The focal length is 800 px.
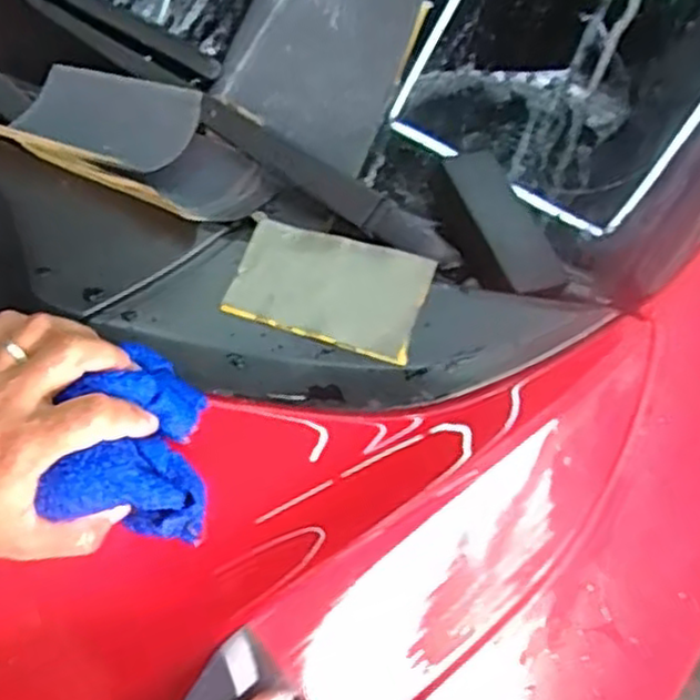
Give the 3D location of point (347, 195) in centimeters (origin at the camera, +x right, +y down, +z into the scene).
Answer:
(-0.3, -10.4, 56.0)

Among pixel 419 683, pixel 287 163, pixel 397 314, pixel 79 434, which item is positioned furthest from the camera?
pixel 287 163

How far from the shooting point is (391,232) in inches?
21.01

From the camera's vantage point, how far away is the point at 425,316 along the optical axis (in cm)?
49.1

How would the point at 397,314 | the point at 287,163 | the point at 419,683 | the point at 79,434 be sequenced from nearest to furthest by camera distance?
the point at 79,434 → the point at 419,683 → the point at 397,314 → the point at 287,163

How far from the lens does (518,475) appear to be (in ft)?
1.560

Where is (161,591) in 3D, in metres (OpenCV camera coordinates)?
(-0.104, 0.133, 0.427)

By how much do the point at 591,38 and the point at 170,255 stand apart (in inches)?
13.09

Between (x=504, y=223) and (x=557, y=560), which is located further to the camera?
(x=504, y=223)

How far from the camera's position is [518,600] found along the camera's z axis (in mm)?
466

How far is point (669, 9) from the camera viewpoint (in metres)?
0.596

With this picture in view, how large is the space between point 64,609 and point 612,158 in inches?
17.88

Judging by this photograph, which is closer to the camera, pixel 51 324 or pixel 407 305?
pixel 51 324

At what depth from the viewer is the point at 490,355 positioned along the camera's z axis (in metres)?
0.483

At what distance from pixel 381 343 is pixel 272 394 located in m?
0.072

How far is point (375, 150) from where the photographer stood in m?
0.594

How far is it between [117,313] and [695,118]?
1.315 ft

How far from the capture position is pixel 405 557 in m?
0.450

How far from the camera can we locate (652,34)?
59.4 centimetres

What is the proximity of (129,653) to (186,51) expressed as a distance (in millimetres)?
467

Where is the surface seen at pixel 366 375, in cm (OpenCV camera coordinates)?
(0.9, 1.6, 48.0)

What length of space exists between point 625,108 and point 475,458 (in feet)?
0.909

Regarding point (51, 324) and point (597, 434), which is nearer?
point (51, 324)
